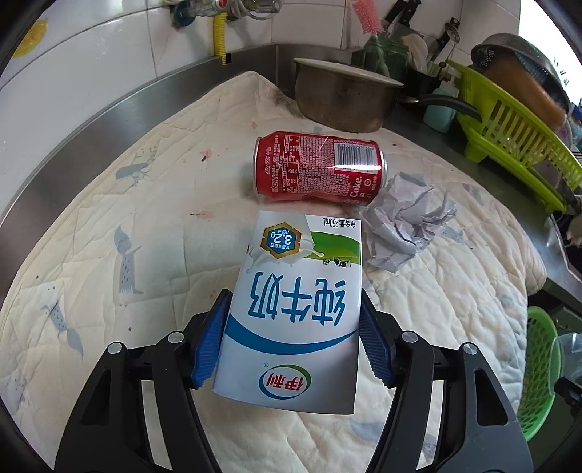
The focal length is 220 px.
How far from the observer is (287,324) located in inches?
3.64

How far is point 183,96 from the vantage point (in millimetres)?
231

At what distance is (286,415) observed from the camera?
0.11 m

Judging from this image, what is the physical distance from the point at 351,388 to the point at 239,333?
54mm

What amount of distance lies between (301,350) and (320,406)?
0.03 meters

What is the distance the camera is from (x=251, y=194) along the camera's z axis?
0.23m

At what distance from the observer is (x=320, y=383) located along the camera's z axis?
0.08 meters

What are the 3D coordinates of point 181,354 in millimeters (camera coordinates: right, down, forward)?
(-39, 42, 64)

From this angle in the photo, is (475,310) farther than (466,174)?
No

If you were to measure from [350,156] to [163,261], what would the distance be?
0.600 feet

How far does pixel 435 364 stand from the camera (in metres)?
0.06

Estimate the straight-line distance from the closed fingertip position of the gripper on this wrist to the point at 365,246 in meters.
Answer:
0.09

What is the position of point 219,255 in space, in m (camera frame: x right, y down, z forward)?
(-0.062, 0.017, 0.181)

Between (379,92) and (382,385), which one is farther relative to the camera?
(379,92)

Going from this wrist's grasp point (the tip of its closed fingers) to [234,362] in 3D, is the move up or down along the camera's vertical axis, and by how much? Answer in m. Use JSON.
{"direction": "down", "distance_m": 0.019}

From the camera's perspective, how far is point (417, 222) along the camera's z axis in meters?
0.16

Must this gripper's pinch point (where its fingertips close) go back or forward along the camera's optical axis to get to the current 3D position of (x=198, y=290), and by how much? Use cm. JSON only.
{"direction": "forward", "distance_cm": 3.1}

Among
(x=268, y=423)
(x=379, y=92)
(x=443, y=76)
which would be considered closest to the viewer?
(x=268, y=423)

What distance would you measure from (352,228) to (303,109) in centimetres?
27.9

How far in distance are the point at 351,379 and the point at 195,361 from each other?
6.3 centimetres

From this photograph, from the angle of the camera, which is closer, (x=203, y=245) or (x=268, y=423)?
(x=268, y=423)

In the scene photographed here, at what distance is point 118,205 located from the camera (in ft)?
0.62

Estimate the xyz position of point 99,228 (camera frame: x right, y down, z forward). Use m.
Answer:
(-0.205, -0.007, 0.172)

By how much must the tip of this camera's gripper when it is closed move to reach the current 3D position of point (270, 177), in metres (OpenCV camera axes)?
(-0.018, -0.080, 0.042)

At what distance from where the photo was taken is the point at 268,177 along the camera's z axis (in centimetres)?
17.3

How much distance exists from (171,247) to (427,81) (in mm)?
593

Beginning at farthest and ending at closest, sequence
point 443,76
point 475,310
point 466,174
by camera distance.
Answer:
point 443,76
point 466,174
point 475,310
